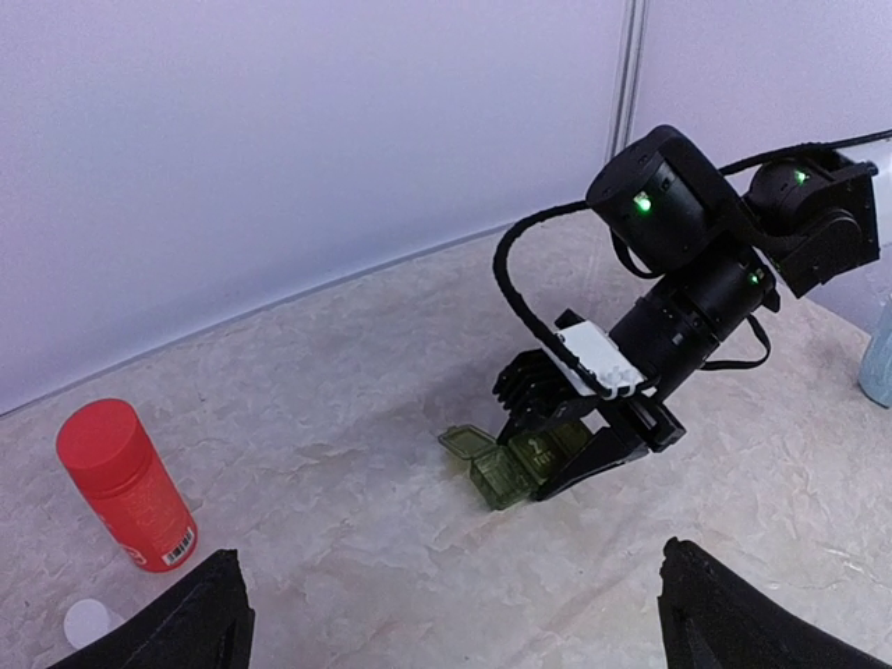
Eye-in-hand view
Q1. Which way sideways should the red bottle move so that it sits halfway across the photo horizontally?
A1. right

Q2. Keeping the gripper fixed, does the white cap near (91, 620) need to slide rightward to come in line with it? Yes or no?
A2. yes

Q3. To place the white cap near (91, 620) at the red bottle, would a person move it down or up in the picture?
A3. up

